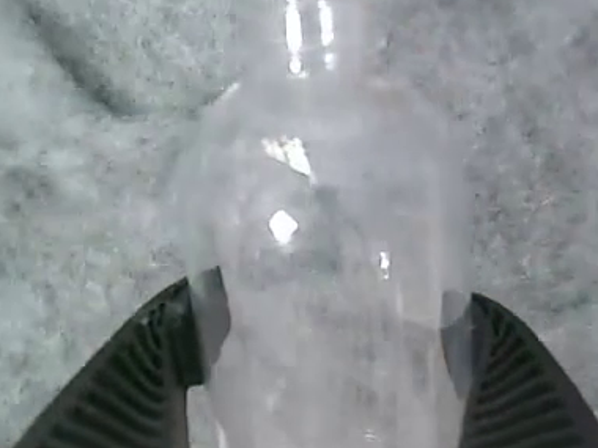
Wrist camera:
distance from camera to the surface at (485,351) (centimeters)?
11.3 cm.

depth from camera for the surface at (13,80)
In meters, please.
0.171 m.

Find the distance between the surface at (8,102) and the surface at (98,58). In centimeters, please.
2.4 cm.

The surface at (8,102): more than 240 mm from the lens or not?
No.

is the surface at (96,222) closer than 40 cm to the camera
Yes.

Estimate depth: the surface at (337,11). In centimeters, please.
16.1 cm.

